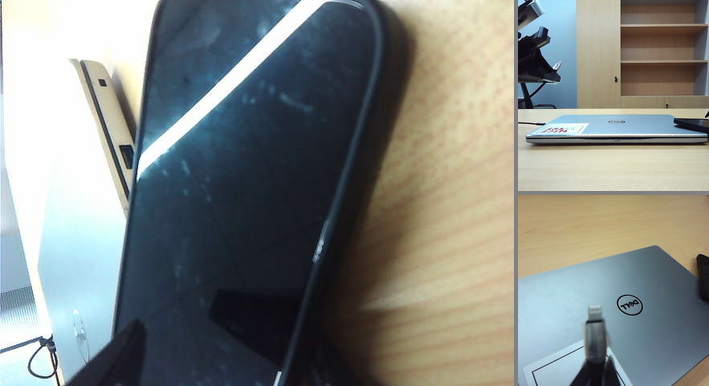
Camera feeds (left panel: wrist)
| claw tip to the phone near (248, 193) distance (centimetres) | 4 |
